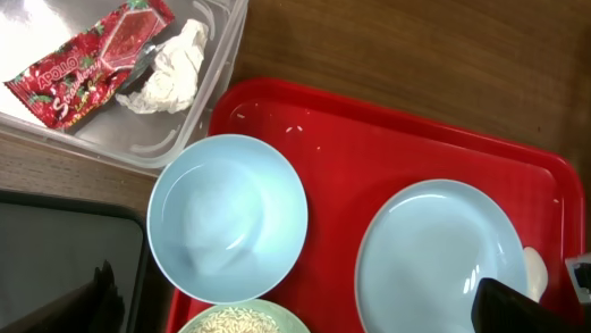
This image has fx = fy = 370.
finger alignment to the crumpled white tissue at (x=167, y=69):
left by 4.1 inches and up by 0.5 inches
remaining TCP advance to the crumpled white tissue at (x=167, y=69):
8.9 inches
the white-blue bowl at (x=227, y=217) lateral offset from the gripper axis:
left by 2.3 inches
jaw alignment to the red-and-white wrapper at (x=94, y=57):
left by 6.4 inches and up by 0.9 inches
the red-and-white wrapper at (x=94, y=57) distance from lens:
11.5 inches
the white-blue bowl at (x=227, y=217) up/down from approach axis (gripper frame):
down by 4.0 inches
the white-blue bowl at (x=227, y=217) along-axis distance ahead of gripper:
7.4 inches
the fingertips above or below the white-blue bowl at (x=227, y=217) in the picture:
below
